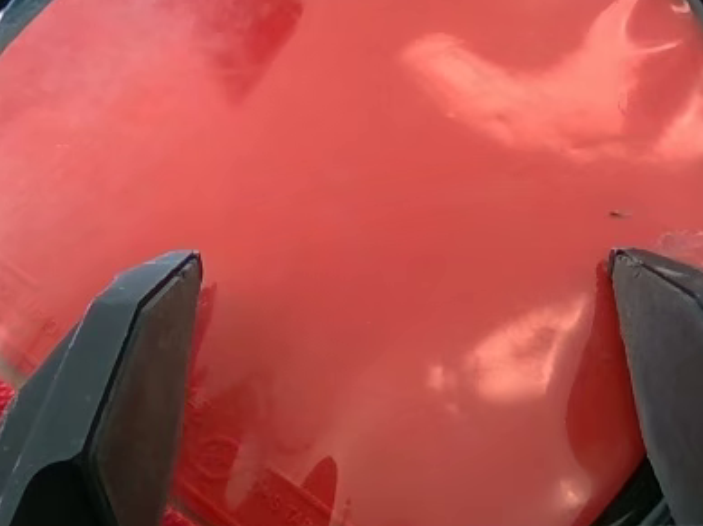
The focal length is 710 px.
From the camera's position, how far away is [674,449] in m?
0.098

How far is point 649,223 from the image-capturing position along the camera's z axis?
134 millimetres

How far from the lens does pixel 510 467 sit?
11.8cm

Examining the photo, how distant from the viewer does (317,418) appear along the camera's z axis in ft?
0.408

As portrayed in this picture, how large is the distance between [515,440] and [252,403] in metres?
0.046

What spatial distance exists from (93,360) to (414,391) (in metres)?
0.059

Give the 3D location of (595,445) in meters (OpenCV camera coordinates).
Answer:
(0.040, 0.030, 0.119)

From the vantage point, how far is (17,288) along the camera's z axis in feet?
0.432

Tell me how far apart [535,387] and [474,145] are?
4.9cm

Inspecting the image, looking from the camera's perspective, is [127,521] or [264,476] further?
[264,476]

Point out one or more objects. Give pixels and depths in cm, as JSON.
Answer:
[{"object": "ping-pong paddle", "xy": [342, 163], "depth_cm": 14.2}]

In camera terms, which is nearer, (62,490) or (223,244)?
(62,490)

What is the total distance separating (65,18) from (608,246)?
0.398ft

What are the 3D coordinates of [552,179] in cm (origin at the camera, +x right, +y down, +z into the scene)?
(3.9, -1.6, 13.8)

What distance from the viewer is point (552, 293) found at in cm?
13.1

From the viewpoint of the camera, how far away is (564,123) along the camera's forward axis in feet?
0.468

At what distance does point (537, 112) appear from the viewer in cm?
14.4
